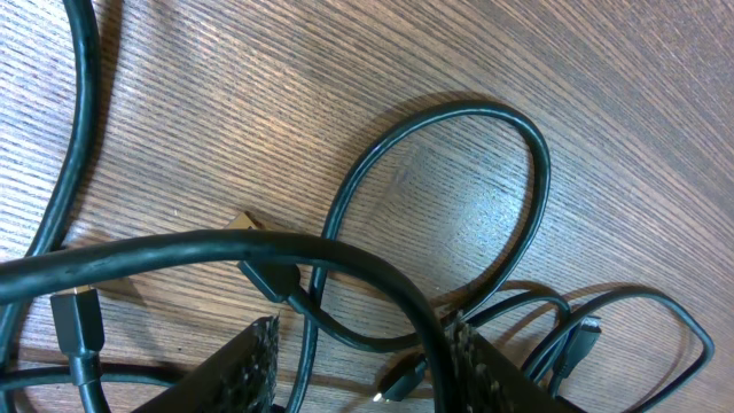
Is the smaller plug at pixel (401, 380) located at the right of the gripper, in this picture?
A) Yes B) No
A
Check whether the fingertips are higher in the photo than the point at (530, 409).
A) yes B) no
A
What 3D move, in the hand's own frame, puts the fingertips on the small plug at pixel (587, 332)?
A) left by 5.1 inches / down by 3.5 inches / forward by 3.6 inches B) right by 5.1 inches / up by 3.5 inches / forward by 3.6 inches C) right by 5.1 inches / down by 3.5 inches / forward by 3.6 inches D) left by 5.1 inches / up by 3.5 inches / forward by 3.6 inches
C
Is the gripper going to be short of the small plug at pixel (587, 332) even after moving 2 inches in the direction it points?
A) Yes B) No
A
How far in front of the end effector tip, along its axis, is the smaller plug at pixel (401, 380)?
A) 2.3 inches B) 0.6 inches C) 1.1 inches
A
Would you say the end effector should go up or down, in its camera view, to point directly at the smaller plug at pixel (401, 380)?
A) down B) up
A
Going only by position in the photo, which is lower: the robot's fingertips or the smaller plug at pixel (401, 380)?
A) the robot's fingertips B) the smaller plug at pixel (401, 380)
B
